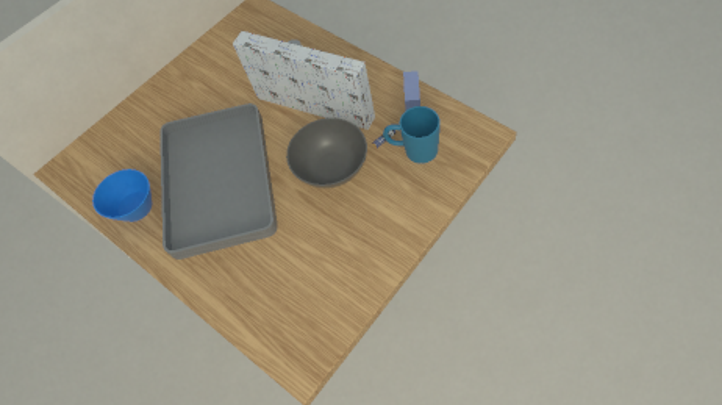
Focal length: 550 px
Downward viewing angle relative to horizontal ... 60°
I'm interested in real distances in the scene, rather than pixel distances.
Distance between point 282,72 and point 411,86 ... 24.3 cm
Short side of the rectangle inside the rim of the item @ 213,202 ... 18.1 cm
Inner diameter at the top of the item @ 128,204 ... 9.4 cm
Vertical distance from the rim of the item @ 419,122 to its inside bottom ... 7.9 cm
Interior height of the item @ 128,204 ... 4.8 cm
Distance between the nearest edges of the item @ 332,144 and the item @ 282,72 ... 2.7 cm
